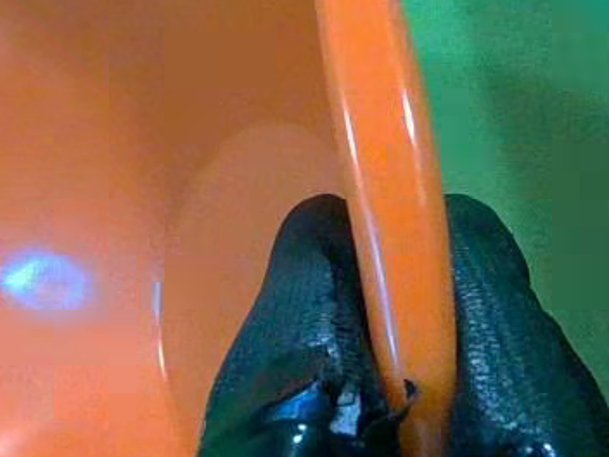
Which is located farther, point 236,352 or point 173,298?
point 173,298

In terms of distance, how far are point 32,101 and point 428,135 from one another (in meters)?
0.164

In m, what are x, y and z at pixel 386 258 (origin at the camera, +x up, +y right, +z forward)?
(-0.003, 0.008, 0.065)

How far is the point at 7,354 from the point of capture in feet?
0.712

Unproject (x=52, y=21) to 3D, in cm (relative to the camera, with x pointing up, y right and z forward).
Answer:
(5.5, -6.7, 18.4)

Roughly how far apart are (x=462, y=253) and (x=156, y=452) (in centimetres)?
15.3

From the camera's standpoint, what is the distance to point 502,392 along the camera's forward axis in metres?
0.061

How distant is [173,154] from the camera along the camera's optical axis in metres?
0.189

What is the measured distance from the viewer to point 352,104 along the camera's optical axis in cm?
6.6

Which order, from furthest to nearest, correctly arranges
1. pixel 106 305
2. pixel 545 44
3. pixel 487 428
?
pixel 106 305 → pixel 545 44 → pixel 487 428

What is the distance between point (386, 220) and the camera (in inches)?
2.56

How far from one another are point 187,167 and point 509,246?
0.415 ft

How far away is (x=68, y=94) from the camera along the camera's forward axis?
0.645ft

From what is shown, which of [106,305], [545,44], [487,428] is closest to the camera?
[487,428]

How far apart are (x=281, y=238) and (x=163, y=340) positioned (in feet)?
0.448

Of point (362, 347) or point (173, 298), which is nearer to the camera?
point (362, 347)

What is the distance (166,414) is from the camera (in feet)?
0.667

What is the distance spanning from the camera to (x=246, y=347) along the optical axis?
6.8 centimetres

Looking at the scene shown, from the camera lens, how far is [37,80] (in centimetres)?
19.8

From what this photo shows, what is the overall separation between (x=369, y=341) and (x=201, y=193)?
0.416 feet

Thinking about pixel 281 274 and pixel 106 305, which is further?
pixel 106 305

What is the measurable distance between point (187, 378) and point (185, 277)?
2.7cm

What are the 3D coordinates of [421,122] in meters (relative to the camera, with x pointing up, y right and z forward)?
(0.010, 0.011, 0.066)
